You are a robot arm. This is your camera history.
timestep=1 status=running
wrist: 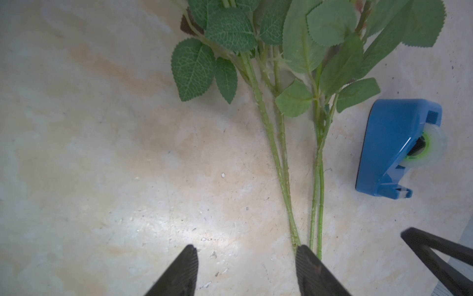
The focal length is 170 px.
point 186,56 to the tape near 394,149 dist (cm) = 23.3
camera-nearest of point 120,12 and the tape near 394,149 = point 120,12
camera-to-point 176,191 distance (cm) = 14.4
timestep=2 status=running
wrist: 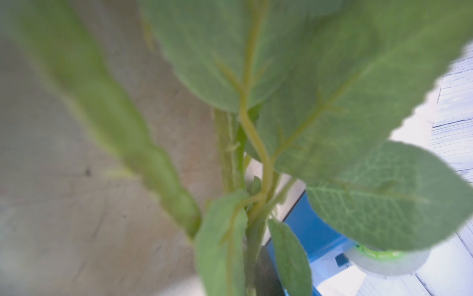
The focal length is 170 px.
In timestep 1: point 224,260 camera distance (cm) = 17.7
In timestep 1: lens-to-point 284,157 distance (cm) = 17.8
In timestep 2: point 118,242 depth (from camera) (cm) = 5.5
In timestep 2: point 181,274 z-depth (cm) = 7.7
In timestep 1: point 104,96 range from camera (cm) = 11.4
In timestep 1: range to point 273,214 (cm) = 18.8
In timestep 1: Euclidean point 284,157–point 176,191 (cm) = 11.2
